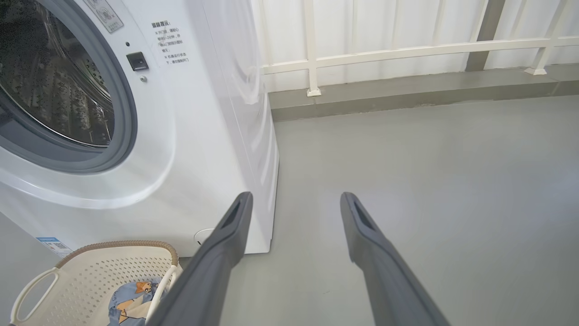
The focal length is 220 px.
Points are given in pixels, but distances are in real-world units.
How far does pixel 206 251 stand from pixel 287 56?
3.598ft

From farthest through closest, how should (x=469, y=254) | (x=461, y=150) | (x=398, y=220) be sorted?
1. (x=461, y=150)
2. (x=398, y=220)
3. (x=469, y=254)

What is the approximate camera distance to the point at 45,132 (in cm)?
41.0

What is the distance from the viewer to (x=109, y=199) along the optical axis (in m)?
0.43

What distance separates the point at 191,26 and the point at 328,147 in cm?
67.4

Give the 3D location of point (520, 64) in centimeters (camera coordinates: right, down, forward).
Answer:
(115.7, -48.3, 104.8)

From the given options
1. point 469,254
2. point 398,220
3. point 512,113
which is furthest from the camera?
point 512,113

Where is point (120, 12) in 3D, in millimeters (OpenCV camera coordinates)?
(-192, -171, 246)

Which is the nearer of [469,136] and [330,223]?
[330,223]

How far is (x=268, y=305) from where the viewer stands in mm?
449

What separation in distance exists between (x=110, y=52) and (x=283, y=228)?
497 millimetres

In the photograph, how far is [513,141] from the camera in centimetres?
73.0

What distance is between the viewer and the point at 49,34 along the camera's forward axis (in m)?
0.45

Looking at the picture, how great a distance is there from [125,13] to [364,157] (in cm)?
71.7

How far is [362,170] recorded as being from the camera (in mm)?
728

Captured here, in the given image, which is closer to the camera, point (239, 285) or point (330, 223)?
point (239, 285)

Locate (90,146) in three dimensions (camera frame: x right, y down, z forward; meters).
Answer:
(-0.394, -0.031, 0.433)

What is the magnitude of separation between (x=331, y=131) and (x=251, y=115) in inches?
21.84

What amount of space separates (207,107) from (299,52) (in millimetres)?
856

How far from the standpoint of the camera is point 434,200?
1.948 feet

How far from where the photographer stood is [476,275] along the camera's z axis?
0.43 metres

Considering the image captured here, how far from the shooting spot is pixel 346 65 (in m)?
1.10

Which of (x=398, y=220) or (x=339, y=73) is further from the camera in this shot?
(x=339, y=73)
